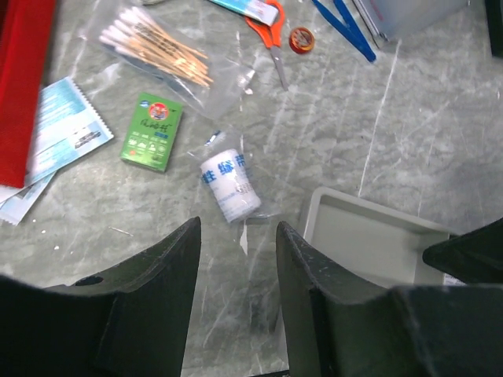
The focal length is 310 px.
Question: Based on this wrist cam shot, is the red pouch left of where the TCP is now? True or false?
Answer: True

Question: Checking alignment with the green packet: does the arm go left or right?
Answer: left

Question: What distance along the pointing axis separates the jaws from the green packet, in cm?
Answer: 10.4

